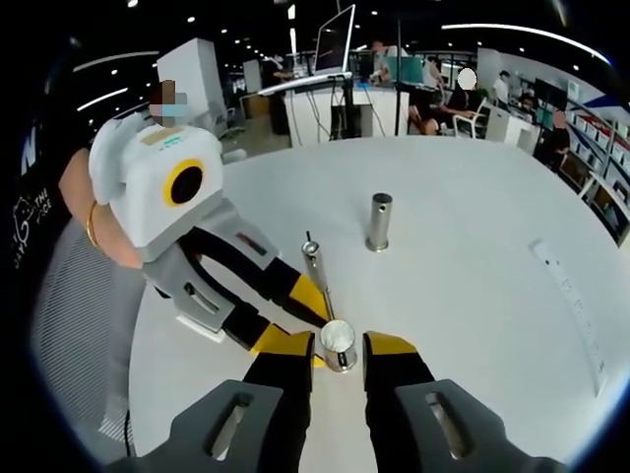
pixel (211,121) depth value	109.9in
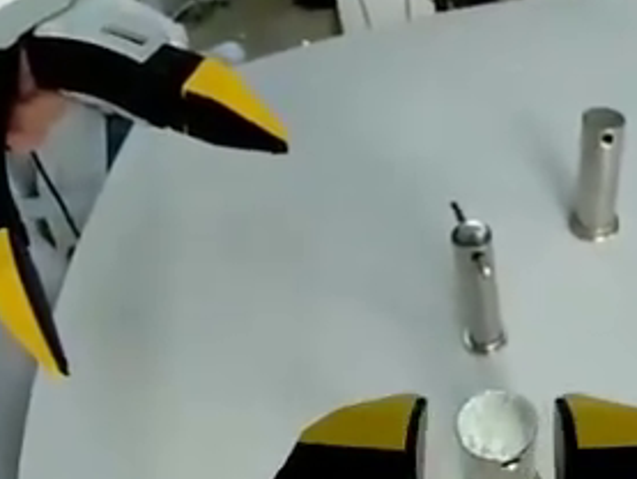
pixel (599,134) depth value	6.8in
